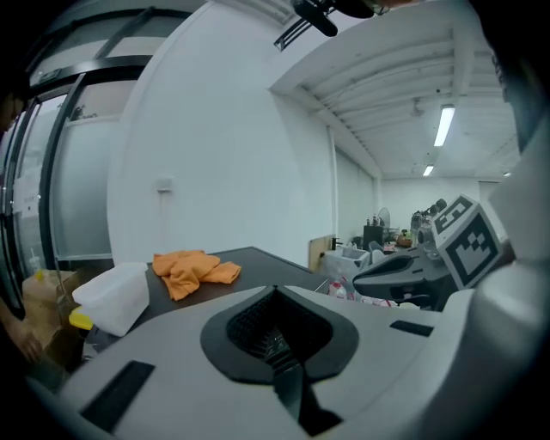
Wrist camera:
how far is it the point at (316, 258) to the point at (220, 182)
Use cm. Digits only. 137.5
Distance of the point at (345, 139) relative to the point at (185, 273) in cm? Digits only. 290.3
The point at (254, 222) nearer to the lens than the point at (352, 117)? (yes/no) Yes
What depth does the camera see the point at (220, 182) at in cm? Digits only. 85.1
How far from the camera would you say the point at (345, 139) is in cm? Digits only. 203.7
